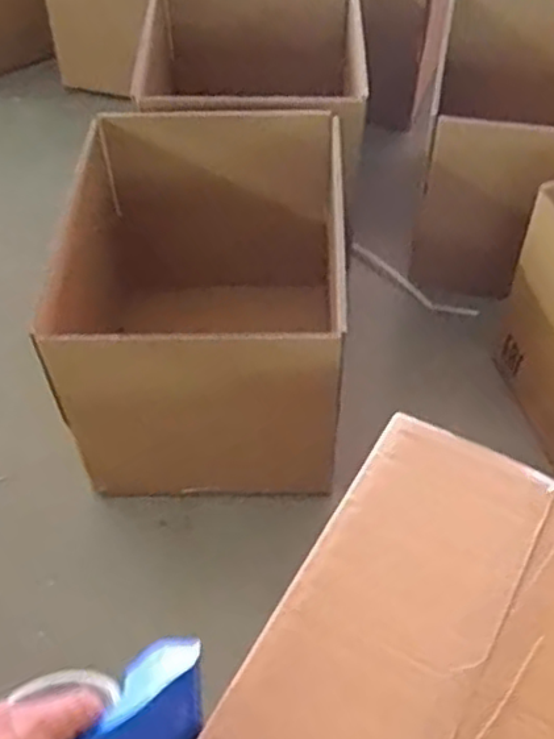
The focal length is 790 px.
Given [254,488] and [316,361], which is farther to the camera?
[254,488]

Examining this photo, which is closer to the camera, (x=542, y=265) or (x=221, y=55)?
(x=542, y=265)

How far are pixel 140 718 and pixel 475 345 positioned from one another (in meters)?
0.78

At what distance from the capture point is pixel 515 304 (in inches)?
43.09

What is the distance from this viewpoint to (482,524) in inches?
26.32

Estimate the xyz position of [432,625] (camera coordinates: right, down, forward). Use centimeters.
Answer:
(12.3, 20.2, 61.9)

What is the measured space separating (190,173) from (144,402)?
0.41m

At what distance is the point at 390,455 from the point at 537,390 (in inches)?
18.22

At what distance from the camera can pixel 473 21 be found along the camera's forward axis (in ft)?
4.01

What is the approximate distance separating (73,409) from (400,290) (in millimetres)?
568

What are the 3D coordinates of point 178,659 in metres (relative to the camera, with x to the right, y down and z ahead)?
(-0.072, 0.212, 0.576)

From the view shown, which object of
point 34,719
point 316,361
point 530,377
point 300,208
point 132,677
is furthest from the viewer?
point 300,208

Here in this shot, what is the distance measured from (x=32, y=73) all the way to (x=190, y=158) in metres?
0.56

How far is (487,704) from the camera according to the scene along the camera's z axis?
1.900 feet

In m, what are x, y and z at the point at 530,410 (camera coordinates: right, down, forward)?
(0.360, 0.058, 1.115)

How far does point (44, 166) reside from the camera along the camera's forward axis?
4.269 ft

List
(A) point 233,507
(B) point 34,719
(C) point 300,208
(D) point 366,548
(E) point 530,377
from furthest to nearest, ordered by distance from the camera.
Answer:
(C) point 300,208
(E) point 530,377
(A) point 233,507
(D) point 366,548
(B) point 34,719

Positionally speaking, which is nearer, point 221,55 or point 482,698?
point 482,698

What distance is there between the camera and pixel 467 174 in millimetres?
1120

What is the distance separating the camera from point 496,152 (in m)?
1.09

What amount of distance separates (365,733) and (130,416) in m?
0.45

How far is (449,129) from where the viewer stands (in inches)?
42.16

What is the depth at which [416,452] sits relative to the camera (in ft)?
2.35
